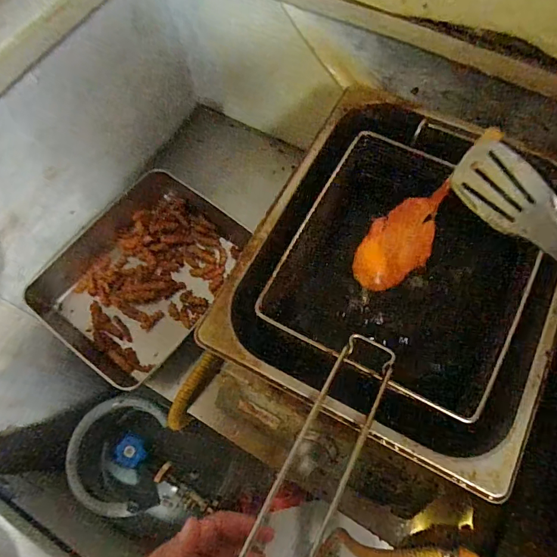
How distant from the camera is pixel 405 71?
540 mm

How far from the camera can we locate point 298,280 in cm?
44.5

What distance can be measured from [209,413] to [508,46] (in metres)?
0.579

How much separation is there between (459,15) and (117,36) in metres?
0.464

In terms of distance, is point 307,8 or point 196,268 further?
point 196,268

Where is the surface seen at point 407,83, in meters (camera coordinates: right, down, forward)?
(0.167, -0.251, 0.548)

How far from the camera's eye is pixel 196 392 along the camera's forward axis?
610 mm

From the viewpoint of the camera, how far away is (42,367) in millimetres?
782

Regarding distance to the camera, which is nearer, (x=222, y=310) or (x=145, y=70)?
(x=222, y=310)

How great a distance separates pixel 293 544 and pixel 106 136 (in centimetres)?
113.7

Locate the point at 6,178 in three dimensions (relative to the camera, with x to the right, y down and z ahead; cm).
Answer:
(-35.9, -13.1, 55.0)

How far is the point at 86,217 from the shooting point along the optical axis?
71.0 cm

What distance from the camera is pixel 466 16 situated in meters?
0.439

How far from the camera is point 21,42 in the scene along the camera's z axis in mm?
497

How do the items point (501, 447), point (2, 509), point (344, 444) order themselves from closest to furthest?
point (501, 447), point (344, 444), point (2, 509)

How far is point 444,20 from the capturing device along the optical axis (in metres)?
0.448

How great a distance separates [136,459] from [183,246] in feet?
1.259

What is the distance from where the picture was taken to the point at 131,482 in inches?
28.06

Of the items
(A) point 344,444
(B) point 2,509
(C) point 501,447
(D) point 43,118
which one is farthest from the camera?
(B) point 2,509

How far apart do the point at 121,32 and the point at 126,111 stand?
0.116 meters

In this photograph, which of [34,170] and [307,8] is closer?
[307,8]

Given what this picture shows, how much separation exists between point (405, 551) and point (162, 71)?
0.808 m

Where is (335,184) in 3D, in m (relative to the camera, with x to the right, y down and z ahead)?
(0.060, -0.099, 0.445)
